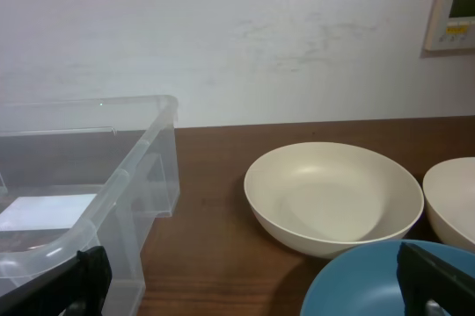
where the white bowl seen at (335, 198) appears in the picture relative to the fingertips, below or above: Above
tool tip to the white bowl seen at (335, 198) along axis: 10.1 inches
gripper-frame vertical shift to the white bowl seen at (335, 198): Down 5.5 inches
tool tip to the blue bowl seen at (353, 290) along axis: 4.1 inches
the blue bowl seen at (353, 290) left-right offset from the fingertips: Right 3.6 inches
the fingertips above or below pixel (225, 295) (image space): Above
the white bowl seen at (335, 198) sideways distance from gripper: Right 4.7 inches
